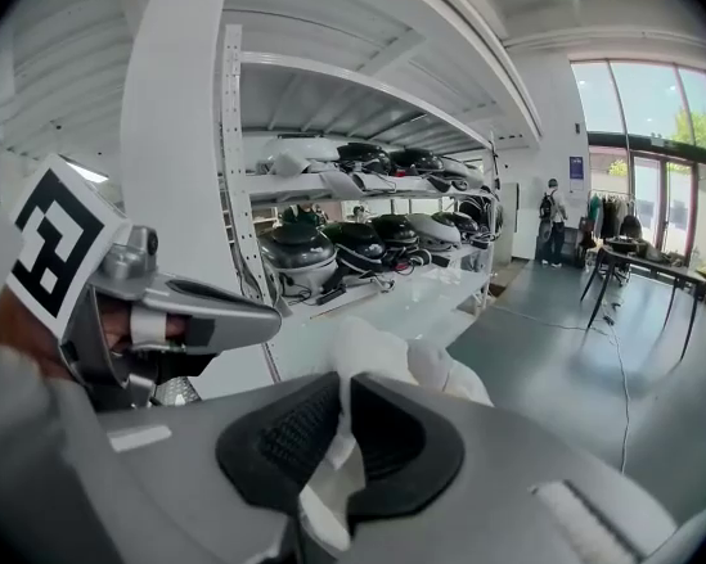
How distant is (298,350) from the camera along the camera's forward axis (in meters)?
1.049

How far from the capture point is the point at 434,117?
85.2cm

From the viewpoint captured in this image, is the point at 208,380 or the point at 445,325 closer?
the point at 208,380

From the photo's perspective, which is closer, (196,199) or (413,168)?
(196,199)

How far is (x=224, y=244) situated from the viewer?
1.248 ft

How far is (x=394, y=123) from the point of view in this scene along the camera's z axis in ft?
3.230

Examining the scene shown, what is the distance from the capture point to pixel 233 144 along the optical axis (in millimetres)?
394

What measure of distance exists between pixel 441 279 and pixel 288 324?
5.273ft

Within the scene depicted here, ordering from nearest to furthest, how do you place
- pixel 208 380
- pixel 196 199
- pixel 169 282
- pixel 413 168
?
pixel 169 282, pixel 196 199, pixel 208 380, pixel 413 168

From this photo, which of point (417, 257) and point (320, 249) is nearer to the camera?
point (320, 249)

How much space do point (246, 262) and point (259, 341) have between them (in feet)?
1.395

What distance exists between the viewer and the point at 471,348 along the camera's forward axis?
1.346m

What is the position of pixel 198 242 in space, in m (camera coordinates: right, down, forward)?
(-0.330, -0.085, 0.345)

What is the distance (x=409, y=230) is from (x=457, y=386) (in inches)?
32.96

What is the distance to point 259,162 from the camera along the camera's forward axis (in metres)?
0.619

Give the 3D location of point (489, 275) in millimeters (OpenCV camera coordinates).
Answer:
(1351, -62, 1704)

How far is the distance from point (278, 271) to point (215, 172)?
0.370 meters

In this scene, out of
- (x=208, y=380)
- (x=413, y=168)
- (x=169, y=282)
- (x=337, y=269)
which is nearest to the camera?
(x=169, y=282)

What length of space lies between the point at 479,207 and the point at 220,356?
204.2 cm

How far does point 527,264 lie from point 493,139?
286.2 centimetres

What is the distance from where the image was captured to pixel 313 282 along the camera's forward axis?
666 millimetres

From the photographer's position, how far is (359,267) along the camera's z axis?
833 millimetres

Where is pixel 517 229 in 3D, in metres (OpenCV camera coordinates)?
(3.426, -1.086, 3.273)
